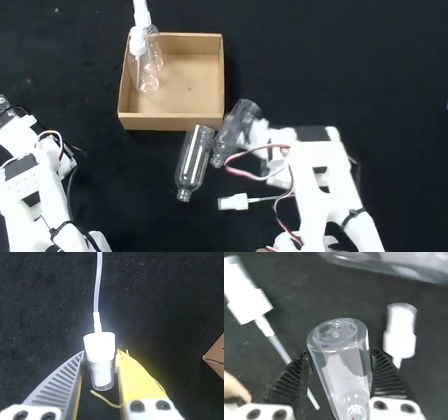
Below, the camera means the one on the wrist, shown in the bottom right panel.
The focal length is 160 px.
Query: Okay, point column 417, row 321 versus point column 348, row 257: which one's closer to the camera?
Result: point column 348, row 257
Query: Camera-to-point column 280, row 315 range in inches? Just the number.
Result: 5.1
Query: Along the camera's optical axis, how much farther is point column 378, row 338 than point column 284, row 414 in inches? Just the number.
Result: 2.7
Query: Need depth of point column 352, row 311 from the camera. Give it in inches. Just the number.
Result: 5.1
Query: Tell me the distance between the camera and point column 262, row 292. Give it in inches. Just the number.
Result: 4.8
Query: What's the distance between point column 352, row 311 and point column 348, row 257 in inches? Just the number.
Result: 1.6
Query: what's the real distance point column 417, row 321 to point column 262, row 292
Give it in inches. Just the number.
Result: 5.2
